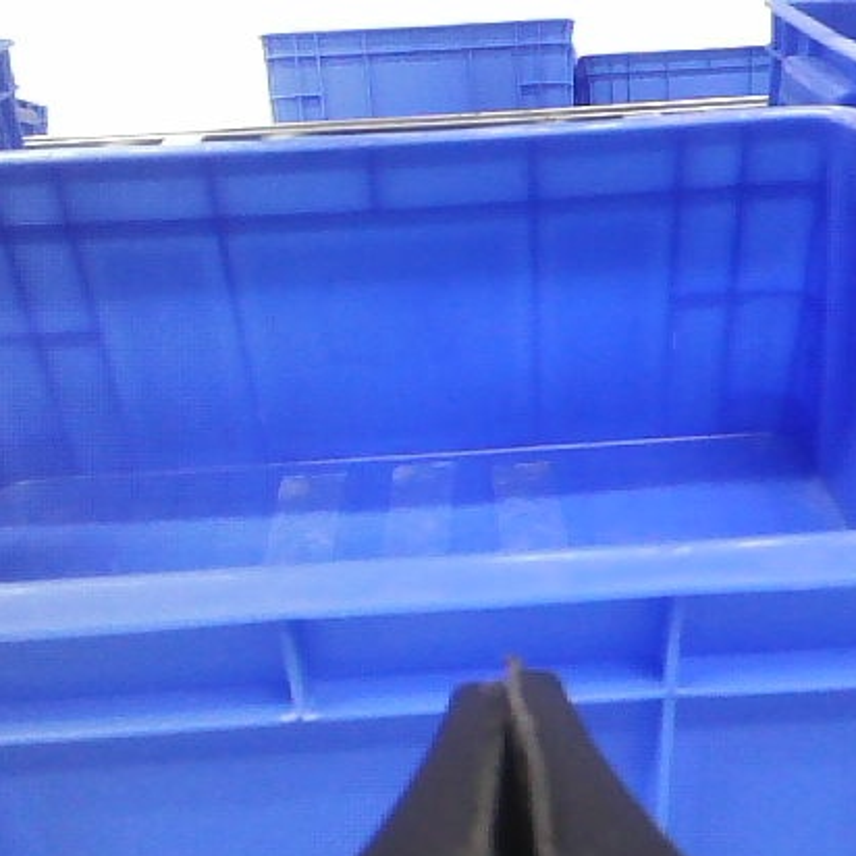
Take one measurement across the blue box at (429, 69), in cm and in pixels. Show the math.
Actual span ≈ 30.5 cm
Edge pixels: (268, 78), (571, 62)
Span in pixels = sqrt((571 - 268)^2 + (78 - 62)^2) = 303 px
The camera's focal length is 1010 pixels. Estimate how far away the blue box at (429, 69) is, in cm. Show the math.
Distance from the camera = focal length * actual span / span in pixels = 1010 * 30.5 / 303 = 101.7 cm
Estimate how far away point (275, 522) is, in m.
0.448
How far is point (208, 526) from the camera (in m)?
0.449
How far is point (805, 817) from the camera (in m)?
0.202
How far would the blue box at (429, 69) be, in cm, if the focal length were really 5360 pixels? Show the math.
Distance from the camera = focal length * actual span / span in pixels = 5360 * 30.5 / 303 = 539.5 cm
